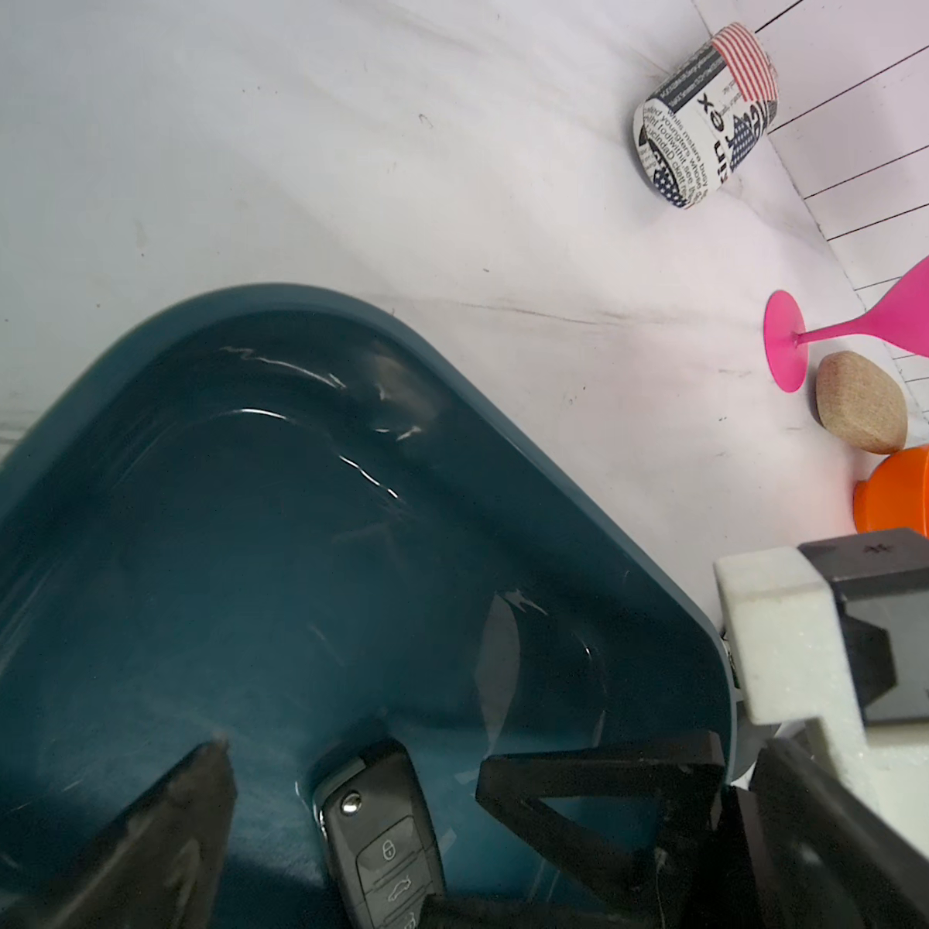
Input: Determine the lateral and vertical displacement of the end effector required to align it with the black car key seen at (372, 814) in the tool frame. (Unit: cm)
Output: 3.5 centimetres left and 7.7 centimetres down.
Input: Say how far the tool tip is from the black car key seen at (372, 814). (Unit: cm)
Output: 9.2 centimetres.
